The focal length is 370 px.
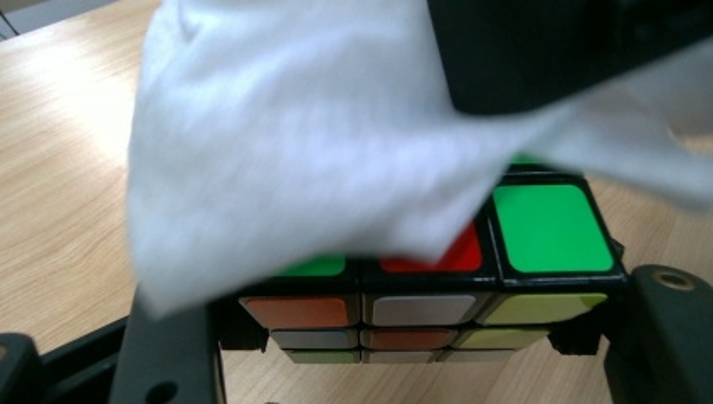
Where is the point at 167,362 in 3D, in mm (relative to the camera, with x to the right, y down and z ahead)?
(-28, 24, 53)

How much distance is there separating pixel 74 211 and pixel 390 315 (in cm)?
21.5

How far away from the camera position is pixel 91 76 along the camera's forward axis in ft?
0.966

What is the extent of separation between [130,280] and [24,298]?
1.89 inches

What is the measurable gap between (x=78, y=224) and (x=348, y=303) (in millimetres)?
202

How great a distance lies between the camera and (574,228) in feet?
0.215

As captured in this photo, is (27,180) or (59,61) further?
(59,61)

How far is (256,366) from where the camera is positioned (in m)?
0.152

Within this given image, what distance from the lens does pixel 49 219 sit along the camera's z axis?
202 millimetres

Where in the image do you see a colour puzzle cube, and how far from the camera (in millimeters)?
(438,295), 64 millimeters

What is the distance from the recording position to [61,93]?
280mm

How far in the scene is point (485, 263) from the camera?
0.063 metres

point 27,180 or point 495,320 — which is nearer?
point 495,320

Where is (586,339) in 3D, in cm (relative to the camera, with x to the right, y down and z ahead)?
(5.2, 3.1, 8.1)

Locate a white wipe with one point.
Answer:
(322, 137)

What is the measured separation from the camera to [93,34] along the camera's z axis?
1.117 feet

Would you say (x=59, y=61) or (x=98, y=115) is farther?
(x=59, y=61)

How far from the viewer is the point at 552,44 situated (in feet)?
0.159
